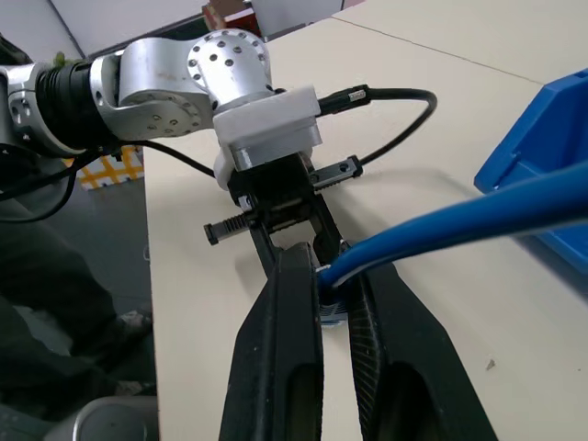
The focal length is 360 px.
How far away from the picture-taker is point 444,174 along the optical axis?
0.276 m

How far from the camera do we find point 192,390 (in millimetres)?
202

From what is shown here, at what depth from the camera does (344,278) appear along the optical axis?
0.242 feet

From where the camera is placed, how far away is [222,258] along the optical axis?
0.270 meters

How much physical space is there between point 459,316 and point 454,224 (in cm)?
16.6

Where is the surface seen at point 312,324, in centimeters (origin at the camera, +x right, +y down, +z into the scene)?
(0.4, 1.8, 6.4)

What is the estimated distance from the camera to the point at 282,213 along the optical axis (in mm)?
219

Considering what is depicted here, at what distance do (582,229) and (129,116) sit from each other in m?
0.269

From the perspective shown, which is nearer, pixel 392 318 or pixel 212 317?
pixel 392 318

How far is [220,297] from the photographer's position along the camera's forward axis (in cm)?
24.5

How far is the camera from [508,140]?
0.663 ft

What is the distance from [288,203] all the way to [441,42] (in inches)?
15.11

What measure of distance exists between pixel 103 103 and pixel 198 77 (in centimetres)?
6.7

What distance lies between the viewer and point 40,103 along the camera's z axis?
24.7 cm

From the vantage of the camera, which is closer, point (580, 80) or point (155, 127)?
point (580, 80)

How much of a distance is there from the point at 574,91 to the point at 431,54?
290mm

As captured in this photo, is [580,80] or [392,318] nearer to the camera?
[392,318]

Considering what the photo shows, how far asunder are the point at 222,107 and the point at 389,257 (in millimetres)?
190

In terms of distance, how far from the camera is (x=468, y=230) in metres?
0.049

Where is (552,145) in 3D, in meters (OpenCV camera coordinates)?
(0.149, -0.044, 0.202)

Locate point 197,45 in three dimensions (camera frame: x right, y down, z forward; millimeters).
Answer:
(-61, -120, 242)

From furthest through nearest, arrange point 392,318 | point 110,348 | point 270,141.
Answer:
1. point 110,348
2. point 270,141
3. point 392,318

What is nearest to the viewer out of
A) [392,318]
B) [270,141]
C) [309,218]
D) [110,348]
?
[392,318]
